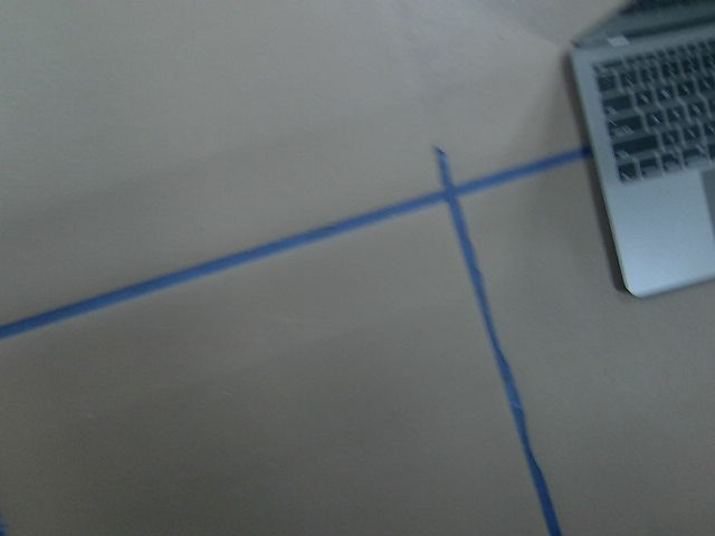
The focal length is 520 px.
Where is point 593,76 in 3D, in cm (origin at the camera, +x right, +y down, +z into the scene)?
(19.4, -16.0, 42.7)

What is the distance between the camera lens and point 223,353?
399mm

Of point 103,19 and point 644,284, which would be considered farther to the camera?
point 644,284

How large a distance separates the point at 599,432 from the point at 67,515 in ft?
1.370

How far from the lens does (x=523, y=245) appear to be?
0.421 m

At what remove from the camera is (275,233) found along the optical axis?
40.5 cm

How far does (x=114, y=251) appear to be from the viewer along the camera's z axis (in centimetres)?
39.5

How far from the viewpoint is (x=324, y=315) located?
406mm

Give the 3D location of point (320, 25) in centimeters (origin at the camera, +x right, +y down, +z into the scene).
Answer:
(-3.0, -19.5, 41.2)

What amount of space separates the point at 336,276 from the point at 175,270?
4.85 inches

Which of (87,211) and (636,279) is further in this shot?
(636,279)

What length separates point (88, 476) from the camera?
389 mm

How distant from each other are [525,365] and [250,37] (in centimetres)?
34.0

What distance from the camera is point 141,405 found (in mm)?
393

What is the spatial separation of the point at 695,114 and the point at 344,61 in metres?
0.297

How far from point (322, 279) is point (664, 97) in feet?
1.058

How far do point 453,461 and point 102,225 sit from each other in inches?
12.90

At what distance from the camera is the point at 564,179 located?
16.73 inches

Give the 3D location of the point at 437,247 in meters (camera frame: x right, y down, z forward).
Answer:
(0.063, -0.019, 0.415)

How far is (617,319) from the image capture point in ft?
1.395
